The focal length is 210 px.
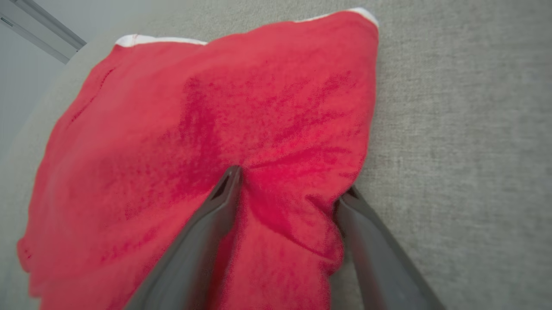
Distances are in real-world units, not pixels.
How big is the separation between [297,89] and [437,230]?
2.98 inches

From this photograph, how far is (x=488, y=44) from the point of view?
93mm

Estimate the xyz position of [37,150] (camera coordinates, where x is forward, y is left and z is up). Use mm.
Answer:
(239, 284, 5)

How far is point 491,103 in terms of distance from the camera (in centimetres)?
8.3

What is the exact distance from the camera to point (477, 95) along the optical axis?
87 mm

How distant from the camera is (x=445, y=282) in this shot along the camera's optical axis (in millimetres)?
69

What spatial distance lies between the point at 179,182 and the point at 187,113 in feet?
0.11

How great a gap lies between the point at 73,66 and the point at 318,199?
0.46 m

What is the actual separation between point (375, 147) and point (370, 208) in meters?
0.03

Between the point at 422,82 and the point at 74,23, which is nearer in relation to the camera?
the point at 422,82

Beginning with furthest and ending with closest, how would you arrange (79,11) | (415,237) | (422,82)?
(79,11), (422,82), (415,237)

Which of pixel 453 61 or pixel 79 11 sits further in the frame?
pixel 79 11

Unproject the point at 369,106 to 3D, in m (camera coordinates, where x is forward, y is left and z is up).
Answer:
(0.087, -0.039, 0.020)

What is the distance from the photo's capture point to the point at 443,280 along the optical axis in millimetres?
69

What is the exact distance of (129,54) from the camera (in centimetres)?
13.7

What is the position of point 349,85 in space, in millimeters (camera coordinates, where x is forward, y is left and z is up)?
(89, -31, 29)

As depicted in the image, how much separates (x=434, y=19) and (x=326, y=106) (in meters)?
0.08

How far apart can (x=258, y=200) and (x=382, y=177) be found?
0.05 metres

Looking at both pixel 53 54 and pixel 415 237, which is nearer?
pixel 415 237

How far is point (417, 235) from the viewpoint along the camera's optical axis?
7.7cm

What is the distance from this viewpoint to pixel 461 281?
0.222 feet

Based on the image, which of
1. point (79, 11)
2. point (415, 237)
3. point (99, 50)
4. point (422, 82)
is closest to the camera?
point (415, 237)

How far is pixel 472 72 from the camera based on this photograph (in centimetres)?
9.1
